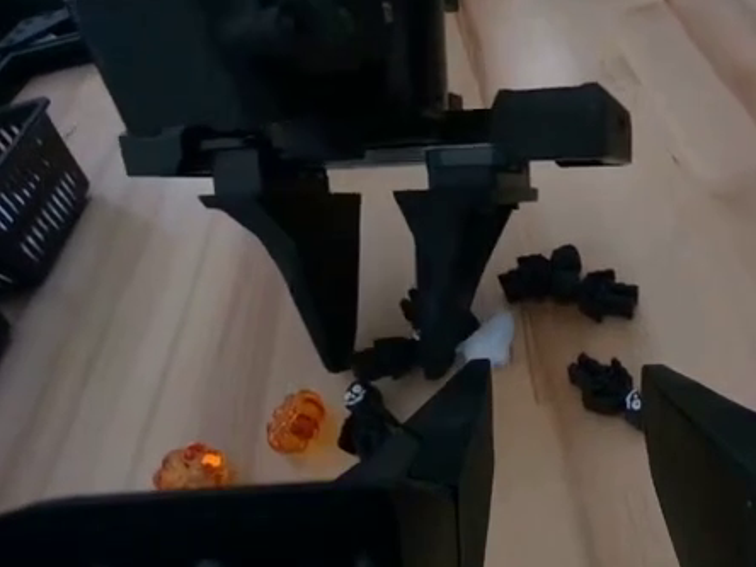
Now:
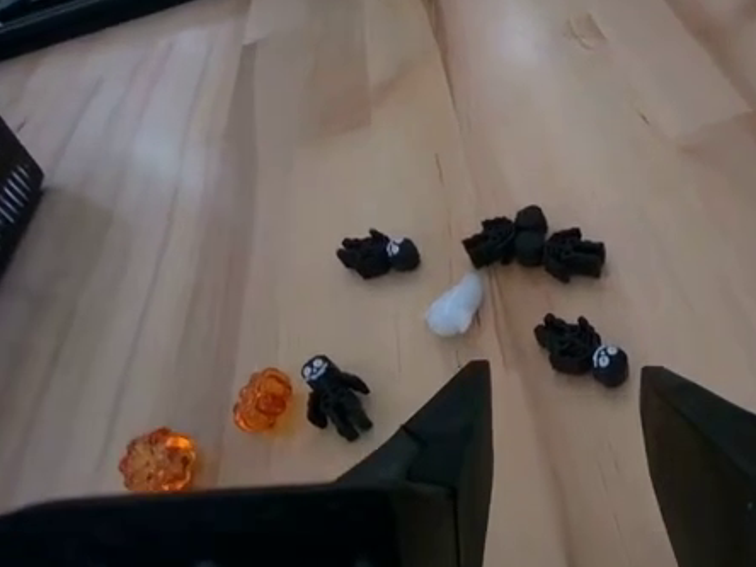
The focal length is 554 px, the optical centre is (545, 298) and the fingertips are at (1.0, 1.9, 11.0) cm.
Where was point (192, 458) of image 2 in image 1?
[224, 475]
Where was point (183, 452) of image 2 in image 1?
[216, 469]
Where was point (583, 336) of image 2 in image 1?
[616, 378]
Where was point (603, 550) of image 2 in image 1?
out of view
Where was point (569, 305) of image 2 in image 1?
[602, 345]
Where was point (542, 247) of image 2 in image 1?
[576, 287]
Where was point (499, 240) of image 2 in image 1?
[534, 277]
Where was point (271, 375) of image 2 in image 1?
[306, 397]
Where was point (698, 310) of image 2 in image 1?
[728, 357]
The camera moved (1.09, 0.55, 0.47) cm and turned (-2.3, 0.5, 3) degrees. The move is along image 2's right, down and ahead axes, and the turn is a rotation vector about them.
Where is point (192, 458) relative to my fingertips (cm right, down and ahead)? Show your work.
Same point in image 1: (224, 475)
Lens distortion: small
With the camera's turn undone = (224, 475) rotated by (2.3, -0.5, -3) degrees = (231, 468)
Shift in x = 231 - 192 = 39 px
Pixels from centre = 231 - 545 = -314 px
Depth = (focal length × move right - pixels from centre × move ahead) / shift = (554 × 1.09 - (-314) × 0.47) / 39 = (603.86 - (-147.58)) / 39 = 751.44 / 39 = 19.3 cm
Right of the camera ≈ -12.5 cm
Down from the camera ≈ 5.7 cm
Offset = (right, down, depth) - fingertips = (-12.5, 5.7, 19.3) - (1.0, 1.9, 11.0) = (-13.5, 3.8, 8.3) cm
If I closed now, would that point be between the fingertips? no
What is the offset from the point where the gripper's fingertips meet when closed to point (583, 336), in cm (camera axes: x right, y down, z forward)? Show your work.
Same point in image 1: (616, 378)
Lens distortion: small
With the camera's turn undone = (616, 378) rotated by (2.3, -0.5, -3) degrees = (614, 352)
Shift in x = 614 - 583 = 31 px
Pixels from centre = 614 - 545 = 69 px
Depth = (focal length × move right - pixels from centre × move ahead) / shift = (554 × 1.09 - 69 × 0.47) / 31 = (603.86 - 32.43) / 31 = 571.43 / 31 = 18.4 cm
Right of the camera = (x - centre x) × depth / focal length = (583 - 545) × 18.4 / 554 = 1.3 cm
Down from the camera = (y - centre y) × depth / focal length = (336 - 298) × 18.4 / 554 = 1.3 cm
Offset = (right, down, depth) - fingertips = (1.3, 1.3, 18.4) - (1.0, 1.9, 11.0) = (0.3, -0.6, 7.4) cm
If I closed now, would that point be between the fingertips? no
